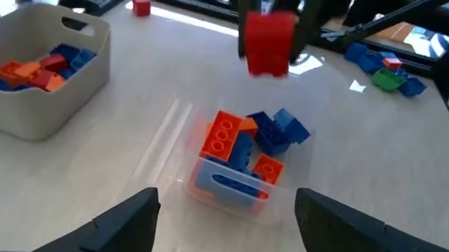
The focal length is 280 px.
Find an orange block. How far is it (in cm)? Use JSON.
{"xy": [220, 139], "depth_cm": 31.2}
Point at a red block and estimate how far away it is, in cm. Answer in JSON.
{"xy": [269, 28], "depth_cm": 18.6}
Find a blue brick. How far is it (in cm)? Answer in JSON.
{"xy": [273, 142], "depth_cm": 35.5}
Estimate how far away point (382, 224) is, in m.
0.073
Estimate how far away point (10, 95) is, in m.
0.276
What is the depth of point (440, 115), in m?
0.497
